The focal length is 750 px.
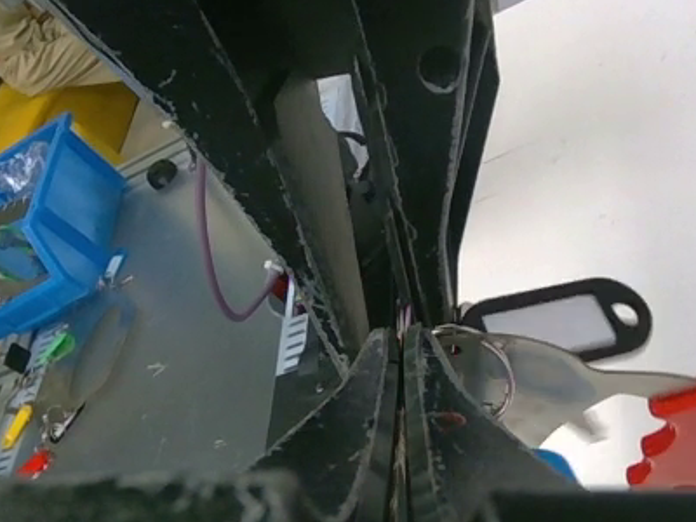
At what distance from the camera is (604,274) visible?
1.644 ft

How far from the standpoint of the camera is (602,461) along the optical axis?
0.43 m

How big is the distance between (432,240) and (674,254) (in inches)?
14.86

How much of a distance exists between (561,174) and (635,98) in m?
0.09

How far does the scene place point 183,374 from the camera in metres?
0.71

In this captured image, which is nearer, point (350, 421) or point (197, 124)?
point (350, 421)

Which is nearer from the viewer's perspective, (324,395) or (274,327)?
(324,395)

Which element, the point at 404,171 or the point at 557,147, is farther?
the point at 557,147

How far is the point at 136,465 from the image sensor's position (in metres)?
0.67

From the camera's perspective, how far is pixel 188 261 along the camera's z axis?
0.82 meters

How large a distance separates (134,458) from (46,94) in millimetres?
2411

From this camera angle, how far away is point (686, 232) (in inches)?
18.94

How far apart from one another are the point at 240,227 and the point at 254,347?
168 millimetres

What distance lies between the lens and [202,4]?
0.12 m

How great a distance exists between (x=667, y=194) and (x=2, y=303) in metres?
0.72

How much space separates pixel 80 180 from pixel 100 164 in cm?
5.1

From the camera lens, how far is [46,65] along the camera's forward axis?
2.67 metres

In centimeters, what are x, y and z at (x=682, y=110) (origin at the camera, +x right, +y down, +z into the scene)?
(25.1, -11.3, 54.1)

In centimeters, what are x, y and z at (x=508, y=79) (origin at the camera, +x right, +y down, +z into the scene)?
(14.9, -16.8, 68.2)

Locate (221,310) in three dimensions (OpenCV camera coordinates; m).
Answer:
(-0.119, 0.047, 0.730)

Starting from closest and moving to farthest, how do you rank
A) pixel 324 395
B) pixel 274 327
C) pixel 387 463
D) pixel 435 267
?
pixel 387 463 < pixel 435 267 < pixel 324 395 < pixel 274 327

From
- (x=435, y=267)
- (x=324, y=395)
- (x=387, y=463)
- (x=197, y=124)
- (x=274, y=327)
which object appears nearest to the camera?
(x=387, y=463)

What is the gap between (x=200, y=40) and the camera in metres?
0.12
